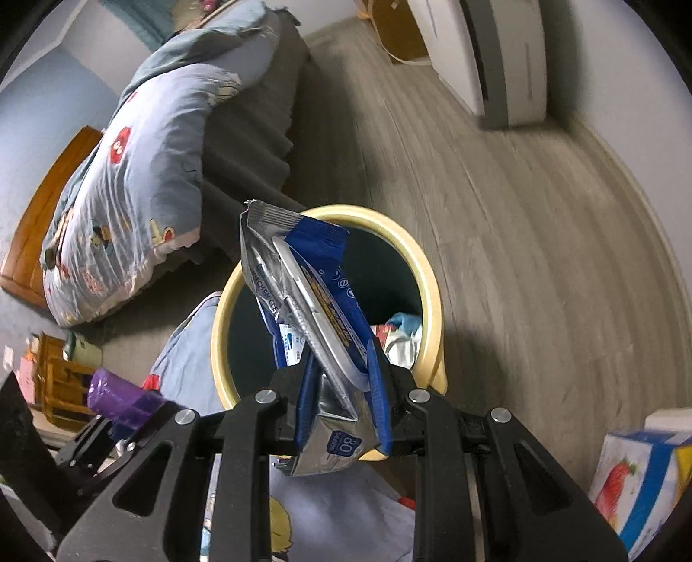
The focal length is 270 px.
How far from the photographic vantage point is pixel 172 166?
0.881ft

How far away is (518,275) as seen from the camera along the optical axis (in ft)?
1.33

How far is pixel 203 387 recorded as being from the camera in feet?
1.02

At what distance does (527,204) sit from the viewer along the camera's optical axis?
0.44 m

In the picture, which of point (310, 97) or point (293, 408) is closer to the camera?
point (293, 408)

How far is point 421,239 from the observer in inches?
20.42

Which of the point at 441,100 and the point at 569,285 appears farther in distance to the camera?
the point at 441,100

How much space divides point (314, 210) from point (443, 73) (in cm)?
73.4

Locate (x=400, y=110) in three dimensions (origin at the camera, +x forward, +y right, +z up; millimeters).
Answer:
(711, 188, 558)

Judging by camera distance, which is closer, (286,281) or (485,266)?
(286,281)

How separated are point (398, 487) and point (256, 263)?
17.40 inches

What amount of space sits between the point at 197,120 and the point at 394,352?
435mm

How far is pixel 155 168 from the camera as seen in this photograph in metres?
0.26

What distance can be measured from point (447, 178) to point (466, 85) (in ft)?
0.89

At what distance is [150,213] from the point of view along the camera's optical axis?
0.29 meters

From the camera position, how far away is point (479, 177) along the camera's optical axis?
50.8 centimetres

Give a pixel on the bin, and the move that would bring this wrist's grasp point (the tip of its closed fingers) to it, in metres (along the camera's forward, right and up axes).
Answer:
[428,277], offset (0.077, 0.069, 0.042)

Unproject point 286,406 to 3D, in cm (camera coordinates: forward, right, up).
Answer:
(7.6, -1.8, -3.9)
